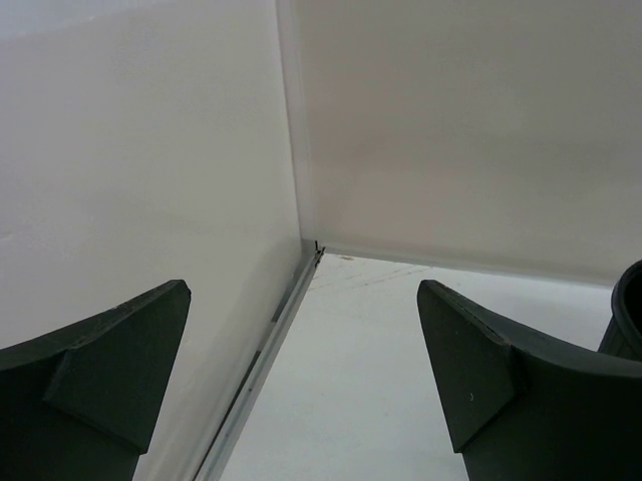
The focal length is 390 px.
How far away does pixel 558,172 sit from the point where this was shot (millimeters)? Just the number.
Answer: 695
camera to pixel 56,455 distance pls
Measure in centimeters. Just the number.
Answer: 7.5
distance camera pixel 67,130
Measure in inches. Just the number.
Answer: 12.6
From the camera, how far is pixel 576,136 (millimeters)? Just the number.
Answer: 650
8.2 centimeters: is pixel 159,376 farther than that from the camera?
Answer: Yes
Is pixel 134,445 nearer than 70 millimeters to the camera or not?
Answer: No
